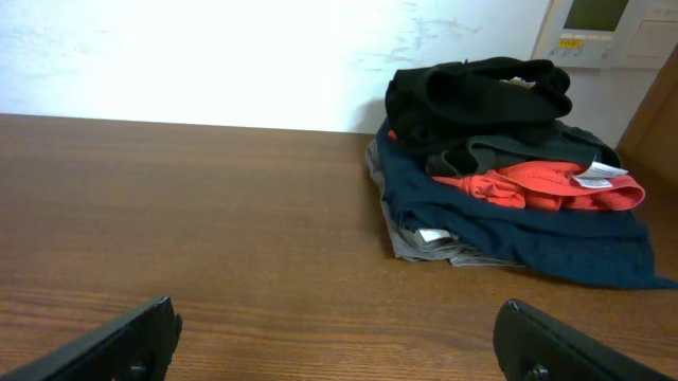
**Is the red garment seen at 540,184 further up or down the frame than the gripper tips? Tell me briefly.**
In the frame, the red garment seen at 540,184 appears further up.

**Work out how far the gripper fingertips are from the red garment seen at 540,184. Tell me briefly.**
0.328 meters, roughly.

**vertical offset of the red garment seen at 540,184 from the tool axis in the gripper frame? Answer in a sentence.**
You'd move 0.068 meters down.

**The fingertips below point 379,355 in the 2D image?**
No.

